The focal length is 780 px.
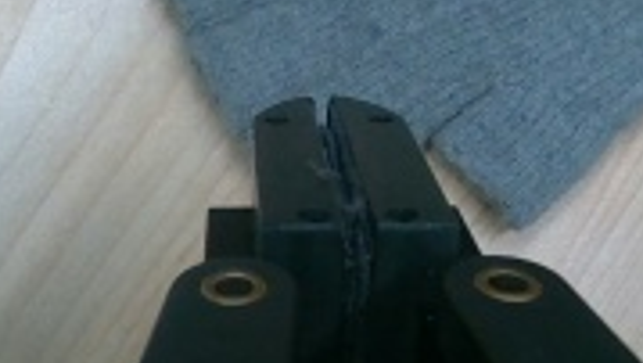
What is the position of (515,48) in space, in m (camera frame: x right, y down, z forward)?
(0.046, -0.032, 0.188)

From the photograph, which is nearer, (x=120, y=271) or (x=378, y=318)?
(x=378, y=318)

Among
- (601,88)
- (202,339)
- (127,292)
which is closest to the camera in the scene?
(202,339)

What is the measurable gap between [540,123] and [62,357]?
119 millimetres

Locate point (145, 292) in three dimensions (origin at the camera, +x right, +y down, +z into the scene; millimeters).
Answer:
(-38, 24, 167)

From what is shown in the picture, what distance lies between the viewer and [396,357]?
8.8cm

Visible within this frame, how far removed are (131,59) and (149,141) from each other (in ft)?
0.07

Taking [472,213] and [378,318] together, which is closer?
[378,318]

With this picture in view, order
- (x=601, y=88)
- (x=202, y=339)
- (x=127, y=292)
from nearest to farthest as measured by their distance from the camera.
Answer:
(x=202, y=339) < (x=127, y=292) < (x=601, y=88)

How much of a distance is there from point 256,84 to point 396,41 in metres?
0.04

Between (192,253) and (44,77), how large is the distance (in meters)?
0.05

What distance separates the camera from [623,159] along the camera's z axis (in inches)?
7.40

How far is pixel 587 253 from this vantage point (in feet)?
0.60

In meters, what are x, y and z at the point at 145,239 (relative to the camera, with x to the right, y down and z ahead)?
(-0.039, 0.013, 0.169)

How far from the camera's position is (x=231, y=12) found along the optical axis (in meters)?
0.18

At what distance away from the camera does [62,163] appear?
0.559 feet

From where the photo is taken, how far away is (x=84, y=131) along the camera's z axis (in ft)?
0.56

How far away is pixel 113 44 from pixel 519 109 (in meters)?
0.10

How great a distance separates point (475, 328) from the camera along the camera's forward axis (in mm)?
72

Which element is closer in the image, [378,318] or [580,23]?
[378,318]

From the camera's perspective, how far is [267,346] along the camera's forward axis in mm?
69

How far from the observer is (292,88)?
0.584 ft

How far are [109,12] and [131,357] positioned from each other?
79mm
